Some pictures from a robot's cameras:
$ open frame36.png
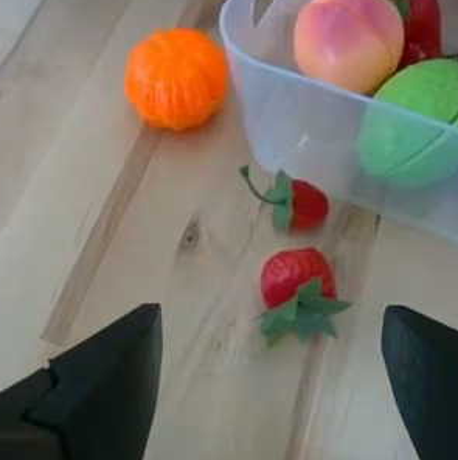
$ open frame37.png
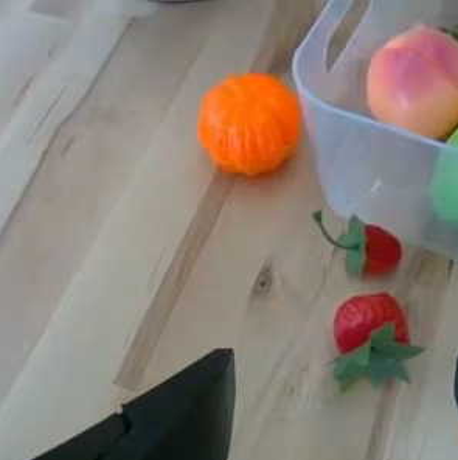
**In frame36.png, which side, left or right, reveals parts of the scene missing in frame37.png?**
right

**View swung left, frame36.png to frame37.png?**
yes

